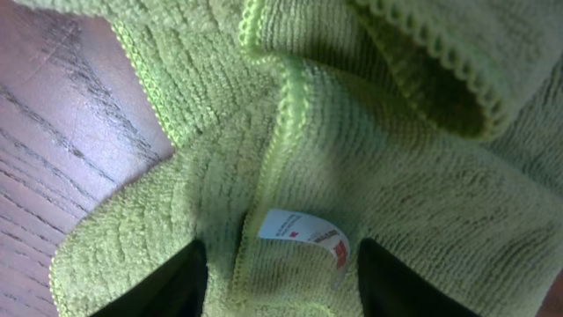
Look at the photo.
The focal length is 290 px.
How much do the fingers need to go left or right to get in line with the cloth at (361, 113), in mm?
21 millimeters to the right, approximately.
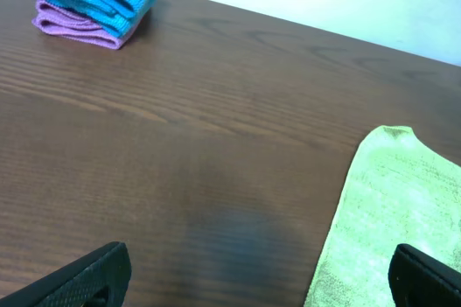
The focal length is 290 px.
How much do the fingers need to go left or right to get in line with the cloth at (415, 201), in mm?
178 millimeters to the right, approximately.
